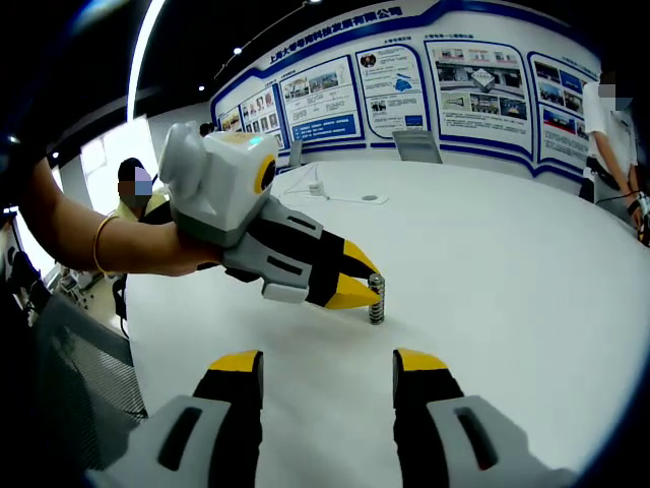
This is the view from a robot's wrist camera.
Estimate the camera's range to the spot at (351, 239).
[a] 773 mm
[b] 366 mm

b

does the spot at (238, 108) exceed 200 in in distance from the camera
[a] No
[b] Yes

a

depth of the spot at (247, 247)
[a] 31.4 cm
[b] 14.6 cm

b

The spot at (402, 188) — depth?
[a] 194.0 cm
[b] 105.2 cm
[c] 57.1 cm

c

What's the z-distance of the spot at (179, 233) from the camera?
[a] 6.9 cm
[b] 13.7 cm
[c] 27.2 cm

b

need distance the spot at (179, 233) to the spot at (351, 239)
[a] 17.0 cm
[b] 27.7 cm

b

